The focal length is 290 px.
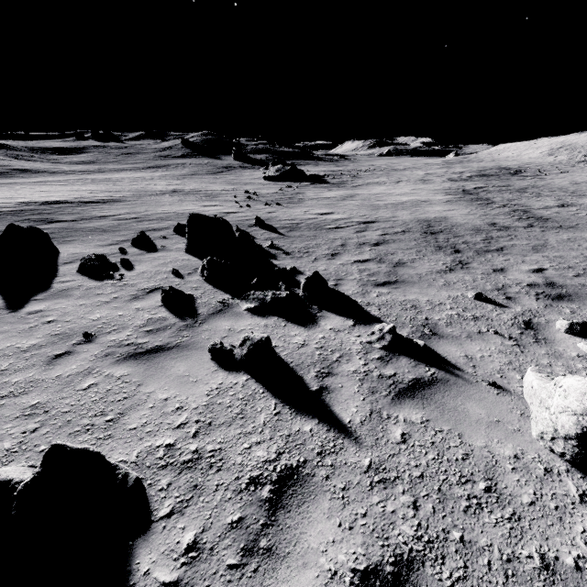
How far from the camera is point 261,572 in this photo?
2203 mm

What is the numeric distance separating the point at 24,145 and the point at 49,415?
110428mm

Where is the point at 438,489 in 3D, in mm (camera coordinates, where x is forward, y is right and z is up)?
(2814, 1394, -1878)

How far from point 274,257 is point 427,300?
16.5 feet

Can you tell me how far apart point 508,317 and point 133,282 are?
8847mm

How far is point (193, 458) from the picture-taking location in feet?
10.0

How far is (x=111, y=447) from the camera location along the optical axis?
10.4 ft

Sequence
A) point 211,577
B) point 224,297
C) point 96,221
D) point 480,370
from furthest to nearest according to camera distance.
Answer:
1. point 96,221
2. point 224,297
3. point 480,370
4. point 211,577

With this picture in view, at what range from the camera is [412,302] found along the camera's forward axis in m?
6.77

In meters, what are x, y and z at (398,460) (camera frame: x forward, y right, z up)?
(3.08, 1.10, -1.76)

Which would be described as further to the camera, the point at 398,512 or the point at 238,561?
the point at 398,512

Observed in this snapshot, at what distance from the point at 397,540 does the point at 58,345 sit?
18.1 feet

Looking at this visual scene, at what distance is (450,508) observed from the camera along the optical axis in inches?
105

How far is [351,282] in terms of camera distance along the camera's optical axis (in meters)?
7.93

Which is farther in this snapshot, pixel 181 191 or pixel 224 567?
pixel 181 191

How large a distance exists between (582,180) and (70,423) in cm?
4639

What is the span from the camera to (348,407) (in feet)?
12.3

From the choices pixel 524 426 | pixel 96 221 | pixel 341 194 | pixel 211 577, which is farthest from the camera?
pixel 341 194

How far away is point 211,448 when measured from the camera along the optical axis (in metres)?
3.17

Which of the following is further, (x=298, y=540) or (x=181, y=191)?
(x=181, y=191)

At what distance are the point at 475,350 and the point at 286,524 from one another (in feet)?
13.6

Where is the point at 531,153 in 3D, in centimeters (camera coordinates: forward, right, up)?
(6369, 5165, 3035)

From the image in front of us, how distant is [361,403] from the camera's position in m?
3.82
